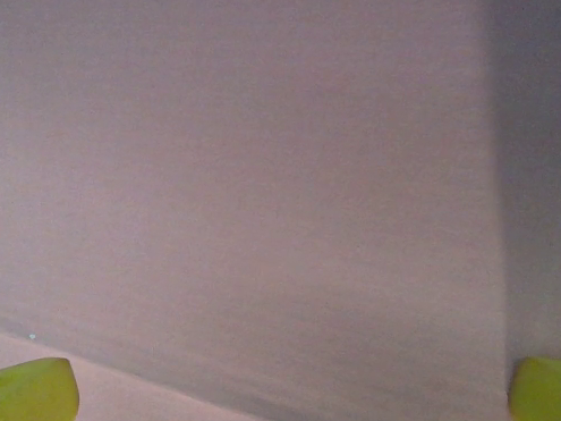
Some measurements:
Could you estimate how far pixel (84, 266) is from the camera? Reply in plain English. The estimated depth of pixel (84, 266) from the camera is 13.7 cm.
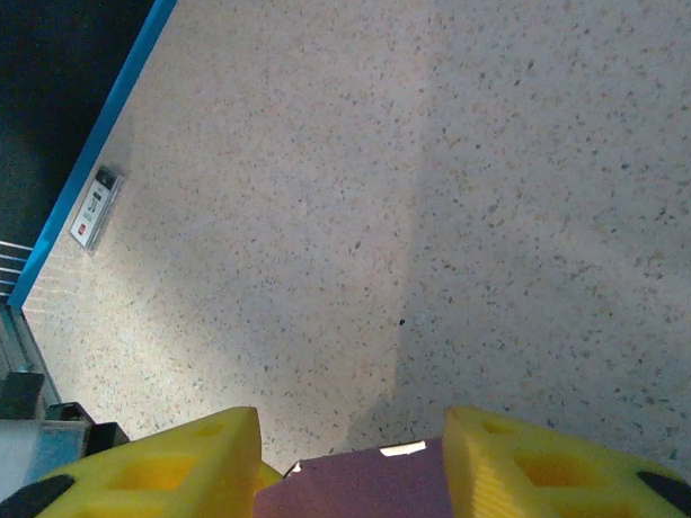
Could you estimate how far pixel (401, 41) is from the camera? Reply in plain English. The estimated depth of pixel (401, 41) from the camera is 30.1 cm.
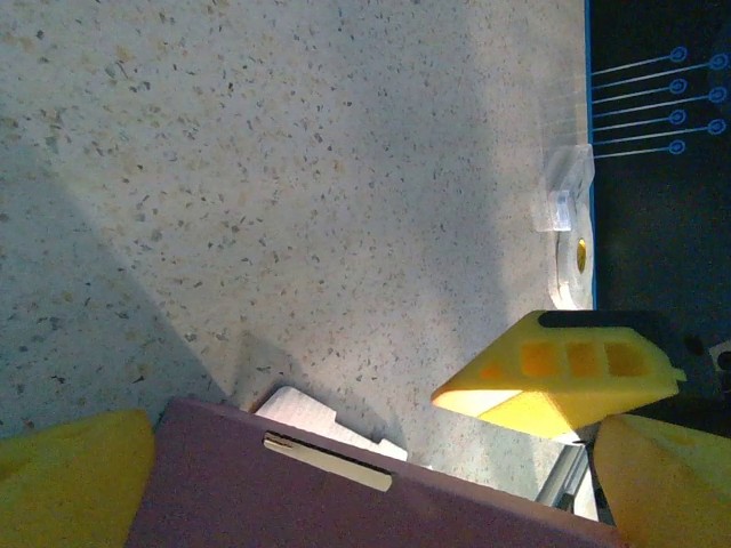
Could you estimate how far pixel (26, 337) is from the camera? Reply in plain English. The estimated depth of pixel (26, 337) from the camera is 11.2 cm.
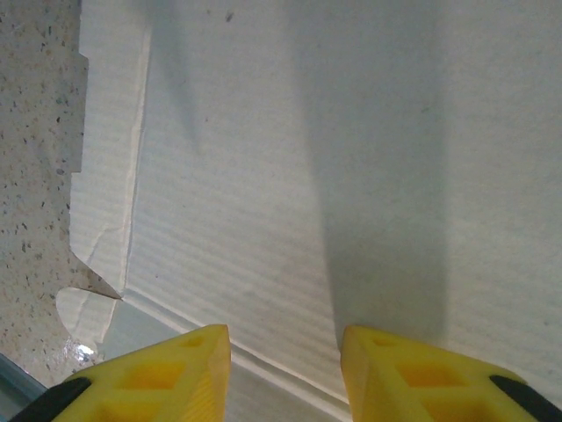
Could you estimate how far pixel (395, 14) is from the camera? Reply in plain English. The estimated depth of pixel (395, 14) from the camera is 7.7 cm.
